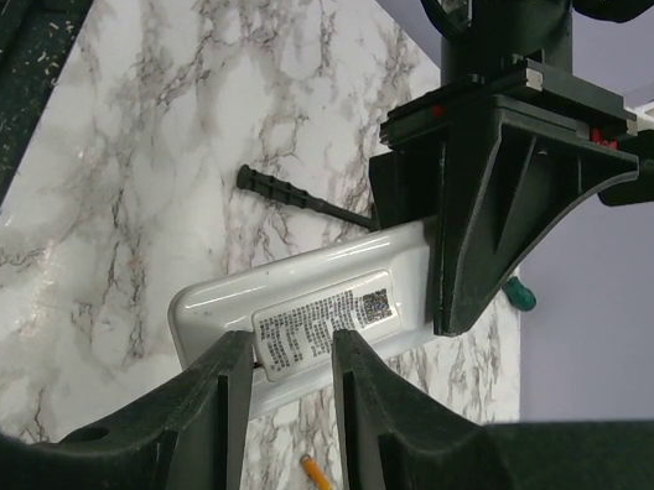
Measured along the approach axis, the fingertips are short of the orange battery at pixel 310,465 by 68 mm.
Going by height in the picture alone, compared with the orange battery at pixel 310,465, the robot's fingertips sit higher.
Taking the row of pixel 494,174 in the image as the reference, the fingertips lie below it.
